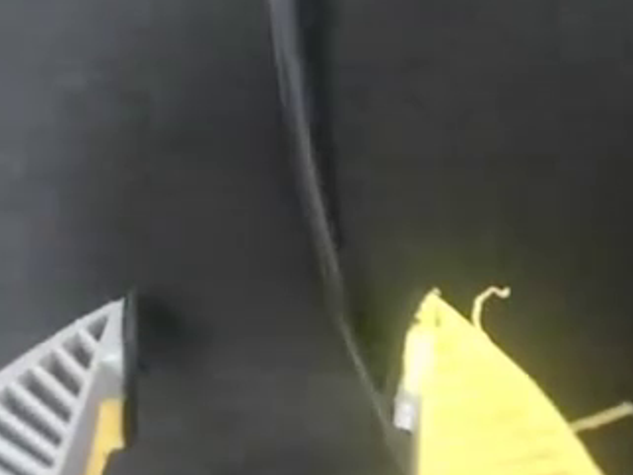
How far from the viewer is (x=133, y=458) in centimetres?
13.6

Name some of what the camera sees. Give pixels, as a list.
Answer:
- thin black cable (284, 62)

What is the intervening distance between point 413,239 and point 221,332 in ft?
0.10

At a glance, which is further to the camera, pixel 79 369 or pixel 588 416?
pixel 588 416

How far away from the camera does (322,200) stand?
0.13 meters

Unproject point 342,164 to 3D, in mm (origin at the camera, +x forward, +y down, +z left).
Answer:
(127, -10, -4)

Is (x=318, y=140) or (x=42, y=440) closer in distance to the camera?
(x=42, y=440)

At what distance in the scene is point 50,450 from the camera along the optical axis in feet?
0.32

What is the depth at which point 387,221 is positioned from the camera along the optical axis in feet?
0.43

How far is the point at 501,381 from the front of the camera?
11.2cm

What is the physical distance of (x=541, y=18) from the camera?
125 mm

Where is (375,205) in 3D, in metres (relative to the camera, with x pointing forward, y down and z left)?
(0.129, -0.005, -0.008)

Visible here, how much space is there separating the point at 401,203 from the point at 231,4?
0.121 ft

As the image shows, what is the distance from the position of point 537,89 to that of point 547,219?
0.75 inches

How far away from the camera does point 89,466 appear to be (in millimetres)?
102

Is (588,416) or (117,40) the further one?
(588,416)

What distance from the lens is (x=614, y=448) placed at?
14.7 centimetres
